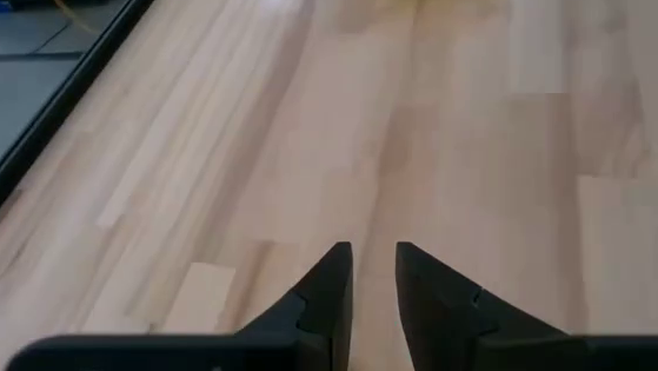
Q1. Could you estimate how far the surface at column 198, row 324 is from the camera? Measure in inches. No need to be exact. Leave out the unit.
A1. 11

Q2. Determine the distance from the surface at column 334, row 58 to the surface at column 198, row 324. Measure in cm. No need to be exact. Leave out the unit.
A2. 28

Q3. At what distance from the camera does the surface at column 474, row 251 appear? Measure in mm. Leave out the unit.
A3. 251

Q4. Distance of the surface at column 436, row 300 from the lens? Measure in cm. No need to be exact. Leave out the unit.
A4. 7

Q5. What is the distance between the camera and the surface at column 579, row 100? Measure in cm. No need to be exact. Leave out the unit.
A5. 29

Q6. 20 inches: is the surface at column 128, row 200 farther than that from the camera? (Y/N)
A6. N.

